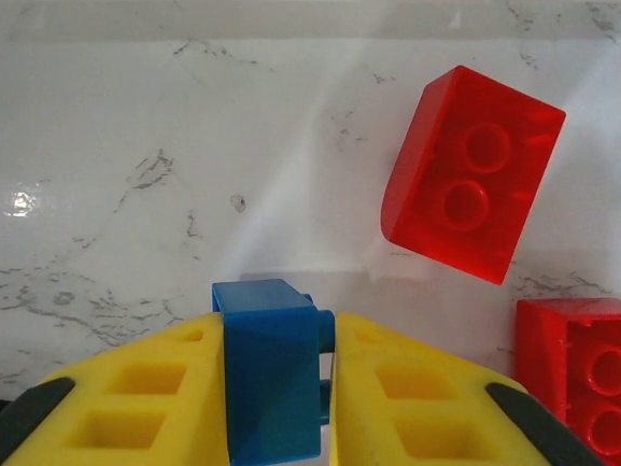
Prompt: which of the red lego seen at x=470, y=170 and the small blue lego seen at x=271, y=381 does the camera see from farther away
Response: red lego

Prompt: How wide does the red lego seen at x=470, y=170 measure? (Unit: centimetres)
Response: 3.7

Prompt: Q: distance between the red lego seen at x=470, y=170 and the small blue lego seen at x=271, y=381? (Unit: centimetres)
Response: 7.1

